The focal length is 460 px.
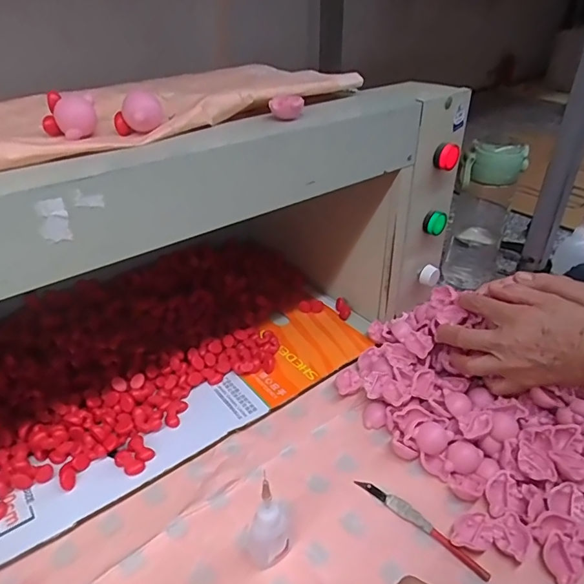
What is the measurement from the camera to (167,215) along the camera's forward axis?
1.068 feet

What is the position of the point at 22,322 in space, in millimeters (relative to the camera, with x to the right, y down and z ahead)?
(-305, 35, 521)

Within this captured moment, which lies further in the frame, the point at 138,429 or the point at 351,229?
the point at 351,229

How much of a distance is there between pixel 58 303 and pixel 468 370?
0.465 meters

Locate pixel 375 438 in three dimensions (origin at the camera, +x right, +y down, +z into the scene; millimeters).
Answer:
(82, 144, 451)

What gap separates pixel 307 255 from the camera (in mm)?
622

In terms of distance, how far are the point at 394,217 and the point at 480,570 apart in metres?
0.324

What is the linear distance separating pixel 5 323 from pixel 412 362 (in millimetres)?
453

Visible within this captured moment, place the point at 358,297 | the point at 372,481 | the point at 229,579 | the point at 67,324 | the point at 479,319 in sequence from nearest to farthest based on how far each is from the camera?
the point at 229,579
the point at 372,481
the point at 479,319
the point at 67,324
the point at 358,297

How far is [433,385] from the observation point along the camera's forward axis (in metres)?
0.465

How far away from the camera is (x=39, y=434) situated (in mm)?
411

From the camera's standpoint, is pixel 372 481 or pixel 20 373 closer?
pixel 372 481

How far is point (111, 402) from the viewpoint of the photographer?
1.482 feet

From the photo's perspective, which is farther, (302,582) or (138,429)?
(138,429)

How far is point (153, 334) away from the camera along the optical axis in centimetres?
54.1

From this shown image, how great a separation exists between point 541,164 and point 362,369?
0.736 meters

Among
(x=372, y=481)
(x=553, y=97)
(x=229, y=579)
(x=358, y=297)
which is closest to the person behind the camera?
(x=229, y=579)

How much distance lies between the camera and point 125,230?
0.996ft

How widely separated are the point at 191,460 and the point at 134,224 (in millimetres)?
233

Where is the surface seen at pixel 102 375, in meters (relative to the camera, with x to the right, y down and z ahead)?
(-0.199, 0.088, 0.481)

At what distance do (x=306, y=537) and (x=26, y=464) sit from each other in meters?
0.254

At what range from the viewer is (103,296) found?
1.912 feet

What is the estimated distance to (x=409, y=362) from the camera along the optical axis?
1.605 ft
